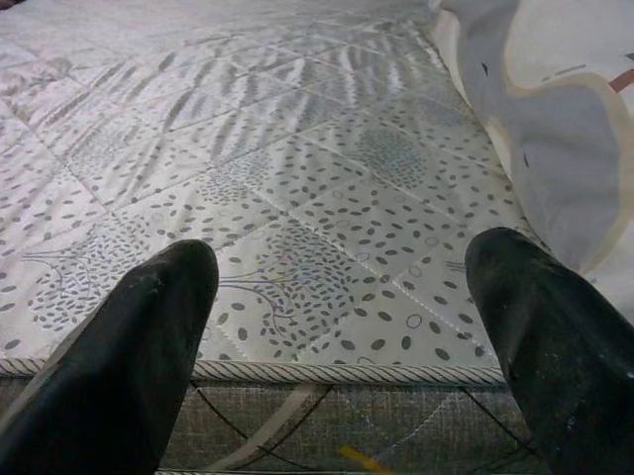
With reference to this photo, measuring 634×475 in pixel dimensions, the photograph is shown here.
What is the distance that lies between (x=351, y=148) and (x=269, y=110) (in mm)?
128

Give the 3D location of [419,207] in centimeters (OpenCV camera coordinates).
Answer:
(7.9, -2.4, 32.0)

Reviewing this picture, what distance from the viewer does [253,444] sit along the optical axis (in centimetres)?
21.9

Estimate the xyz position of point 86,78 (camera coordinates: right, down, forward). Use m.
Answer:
(-0.327, -0.224, 0.564)

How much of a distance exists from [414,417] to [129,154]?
34.6 centimetres

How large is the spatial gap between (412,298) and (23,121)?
485 millimetres

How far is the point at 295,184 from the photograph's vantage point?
346mm

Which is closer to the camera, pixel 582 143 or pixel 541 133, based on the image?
pixel 582 143

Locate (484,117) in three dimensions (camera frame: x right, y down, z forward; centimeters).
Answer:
(16.6, -12.2, 40.5)

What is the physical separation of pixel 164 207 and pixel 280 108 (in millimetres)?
203

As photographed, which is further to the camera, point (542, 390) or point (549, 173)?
point (549, 173)

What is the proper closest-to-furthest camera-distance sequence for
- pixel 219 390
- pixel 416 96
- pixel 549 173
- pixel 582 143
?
1. pixel 219 390
2. pixel 582 143
3. pixel 549 173
4. pixel 416 96

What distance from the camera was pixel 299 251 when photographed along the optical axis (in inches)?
11.10

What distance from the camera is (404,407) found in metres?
0.210

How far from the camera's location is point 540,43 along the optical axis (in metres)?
0.316

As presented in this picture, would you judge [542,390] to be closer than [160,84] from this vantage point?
Yes

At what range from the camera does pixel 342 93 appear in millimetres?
494

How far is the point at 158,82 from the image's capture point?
1.771ft

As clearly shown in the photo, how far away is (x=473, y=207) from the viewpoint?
32.0 centimetres

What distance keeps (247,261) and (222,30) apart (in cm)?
61.3

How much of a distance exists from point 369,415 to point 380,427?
0.010 meters

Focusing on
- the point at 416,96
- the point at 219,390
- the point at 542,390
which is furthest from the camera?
the point at 416,96

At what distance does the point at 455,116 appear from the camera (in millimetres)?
444
